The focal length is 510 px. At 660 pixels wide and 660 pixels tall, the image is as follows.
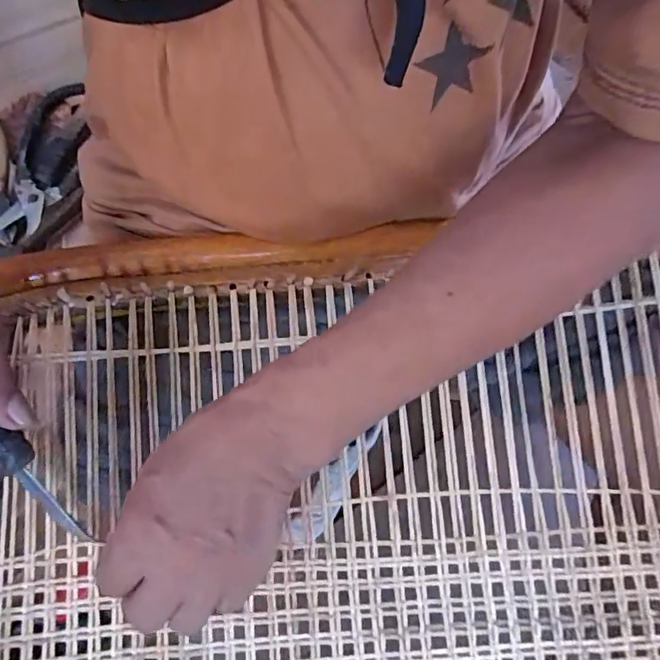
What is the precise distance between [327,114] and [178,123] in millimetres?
88

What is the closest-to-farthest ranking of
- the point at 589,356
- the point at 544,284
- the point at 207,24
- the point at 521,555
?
the point at 544,284
the point at 207,24
the point at 521,555
the point at 589,356

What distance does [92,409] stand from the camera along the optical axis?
0.294 m

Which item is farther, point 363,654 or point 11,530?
point 363,654

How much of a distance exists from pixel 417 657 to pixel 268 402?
0.183 metres

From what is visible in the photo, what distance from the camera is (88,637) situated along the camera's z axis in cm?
25.5

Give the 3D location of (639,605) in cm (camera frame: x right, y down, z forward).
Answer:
(17.9, 16.4, 31.9)

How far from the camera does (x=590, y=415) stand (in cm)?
34.6

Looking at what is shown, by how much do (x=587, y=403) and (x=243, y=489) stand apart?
23.3 centimetres

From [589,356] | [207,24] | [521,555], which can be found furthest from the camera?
[589,356]

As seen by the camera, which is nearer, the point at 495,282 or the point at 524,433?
the point at 495,282

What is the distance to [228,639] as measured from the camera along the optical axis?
273mm

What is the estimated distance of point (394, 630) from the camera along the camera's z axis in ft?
0.960

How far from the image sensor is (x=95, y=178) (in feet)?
1.220

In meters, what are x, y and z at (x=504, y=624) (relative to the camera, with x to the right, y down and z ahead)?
(0.100, 0.174, 0.304)

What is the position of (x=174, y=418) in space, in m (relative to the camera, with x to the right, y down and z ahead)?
(-0.097, 0.055, 0.303)

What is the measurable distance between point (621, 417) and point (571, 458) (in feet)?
0.136

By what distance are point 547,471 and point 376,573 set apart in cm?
12.3

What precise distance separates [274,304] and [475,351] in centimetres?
13.7

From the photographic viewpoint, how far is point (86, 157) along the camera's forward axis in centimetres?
38.2

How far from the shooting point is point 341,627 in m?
0.287

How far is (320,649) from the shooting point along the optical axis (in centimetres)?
28.2
